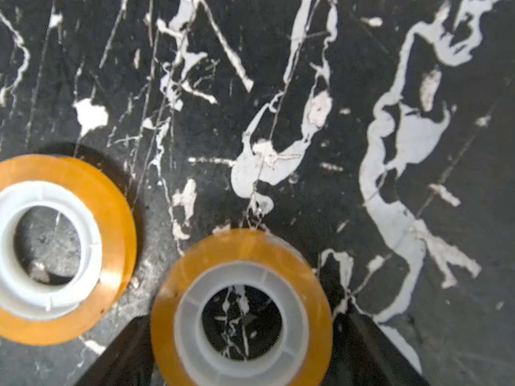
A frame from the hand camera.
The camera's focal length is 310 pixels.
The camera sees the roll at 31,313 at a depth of 9.5 cm.
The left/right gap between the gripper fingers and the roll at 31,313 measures 6.8 cm to the left.
